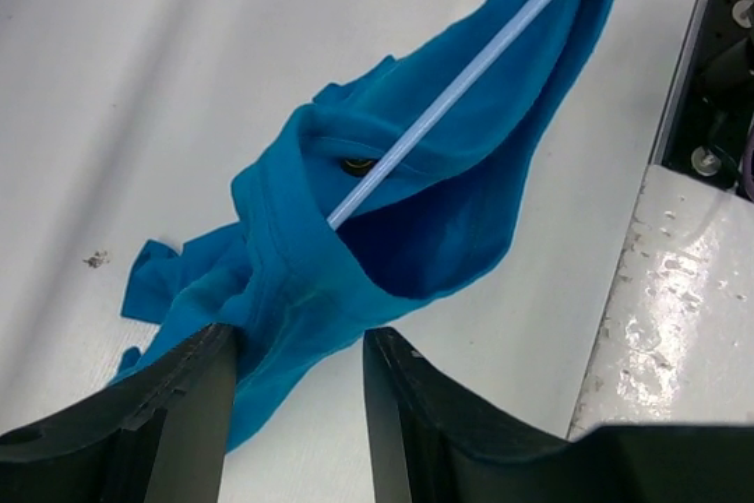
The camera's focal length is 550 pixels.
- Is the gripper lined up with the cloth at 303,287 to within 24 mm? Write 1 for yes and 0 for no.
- 1
